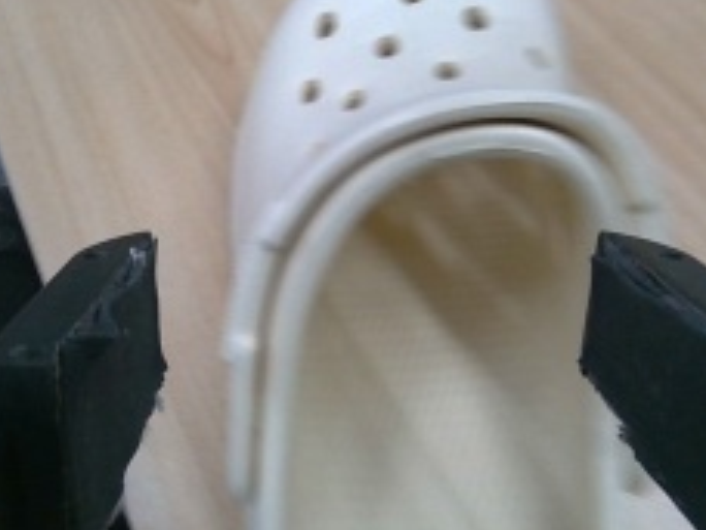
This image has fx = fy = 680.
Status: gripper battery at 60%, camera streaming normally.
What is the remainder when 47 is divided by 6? It's 5
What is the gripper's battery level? The gripper's battery is at 60%.
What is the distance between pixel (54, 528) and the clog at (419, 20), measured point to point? 158 mm
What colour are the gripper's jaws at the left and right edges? Black
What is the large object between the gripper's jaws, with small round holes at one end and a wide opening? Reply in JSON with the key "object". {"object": "clog"}
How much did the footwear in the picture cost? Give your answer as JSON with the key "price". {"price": "can't tell from the photo"}
